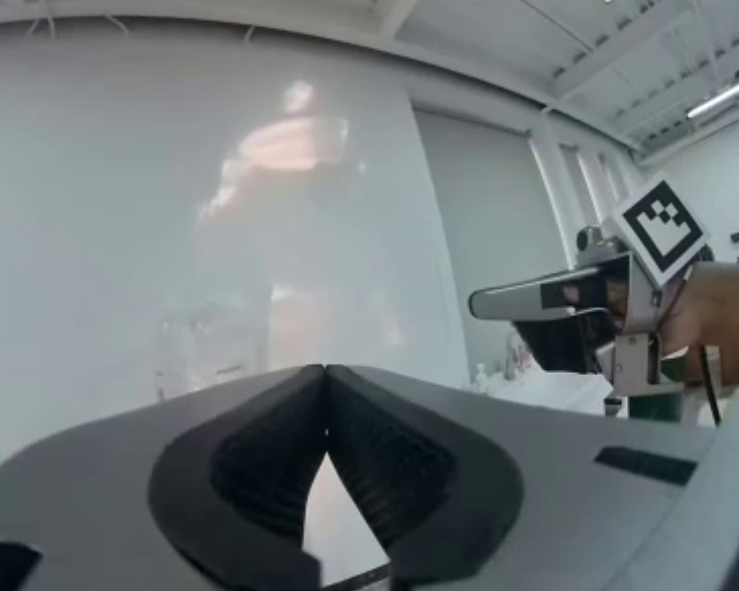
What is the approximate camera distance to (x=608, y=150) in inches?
121.13

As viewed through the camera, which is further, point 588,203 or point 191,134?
point 588,203

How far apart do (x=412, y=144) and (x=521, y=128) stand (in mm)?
1497

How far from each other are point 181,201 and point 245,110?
52.3 cm

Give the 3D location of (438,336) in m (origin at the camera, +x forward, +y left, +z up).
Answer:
(1.440, -0.315, -0.195)

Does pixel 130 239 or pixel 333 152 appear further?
pixel 333 152

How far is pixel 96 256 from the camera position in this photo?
0.826 m

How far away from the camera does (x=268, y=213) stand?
1128 mm

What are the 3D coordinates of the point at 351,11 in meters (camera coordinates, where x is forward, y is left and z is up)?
(1.207, 0.054, 1.538)

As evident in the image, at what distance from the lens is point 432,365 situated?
4.619 feet

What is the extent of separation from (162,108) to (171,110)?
0.127ft

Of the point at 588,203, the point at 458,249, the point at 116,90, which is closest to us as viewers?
the point at 116,90

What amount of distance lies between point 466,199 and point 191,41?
1.836 m

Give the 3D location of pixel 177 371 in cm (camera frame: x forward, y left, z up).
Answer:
(69.0, 46.8, -21.2)

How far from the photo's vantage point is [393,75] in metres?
1.532

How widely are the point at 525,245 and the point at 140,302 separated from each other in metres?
2.270

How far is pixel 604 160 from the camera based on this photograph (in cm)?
298.6

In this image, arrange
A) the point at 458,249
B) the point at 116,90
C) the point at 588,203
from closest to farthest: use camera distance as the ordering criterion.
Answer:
the point at 116,90, the point at 458,249, the point at 588,203

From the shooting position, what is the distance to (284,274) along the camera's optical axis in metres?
1.141

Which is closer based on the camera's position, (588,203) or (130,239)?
(130,239)

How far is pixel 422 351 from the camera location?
1390 mm

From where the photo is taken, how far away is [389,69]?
1525mm

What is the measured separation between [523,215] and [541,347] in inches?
87.22
